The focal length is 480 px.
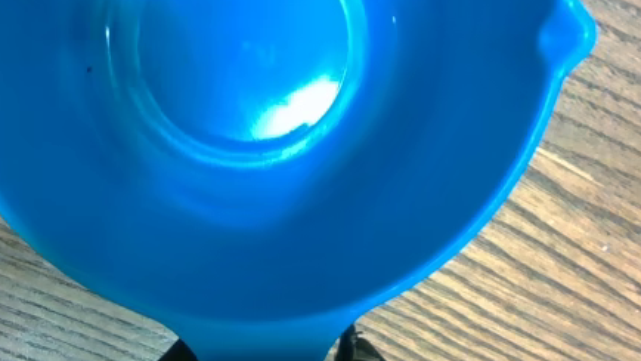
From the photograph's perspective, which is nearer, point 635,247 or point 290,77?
point 290,77

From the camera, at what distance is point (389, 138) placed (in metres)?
0.10

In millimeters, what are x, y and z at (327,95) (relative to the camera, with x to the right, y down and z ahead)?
(1, -20, 112)

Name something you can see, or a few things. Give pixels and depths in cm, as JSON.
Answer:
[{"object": "small blue scoop", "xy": [235, 114], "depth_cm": 10.9}]

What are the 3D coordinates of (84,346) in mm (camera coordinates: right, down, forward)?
(-59, 42, 115)

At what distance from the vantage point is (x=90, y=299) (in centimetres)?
11.3

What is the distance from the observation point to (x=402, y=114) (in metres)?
0.10

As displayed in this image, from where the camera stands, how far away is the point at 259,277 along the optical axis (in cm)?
8.4

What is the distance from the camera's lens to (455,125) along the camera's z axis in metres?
0.09

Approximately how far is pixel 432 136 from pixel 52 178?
6.7cm

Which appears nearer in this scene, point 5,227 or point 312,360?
point 312,360

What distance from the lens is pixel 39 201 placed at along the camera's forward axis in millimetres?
65

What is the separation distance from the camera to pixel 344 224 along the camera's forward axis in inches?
3.75

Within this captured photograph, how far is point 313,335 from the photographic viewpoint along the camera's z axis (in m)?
0.07

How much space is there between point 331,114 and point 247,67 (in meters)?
0.02

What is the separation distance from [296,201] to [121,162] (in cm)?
3.8

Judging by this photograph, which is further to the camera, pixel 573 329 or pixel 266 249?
pixel 573 329

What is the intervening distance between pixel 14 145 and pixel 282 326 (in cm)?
4.7
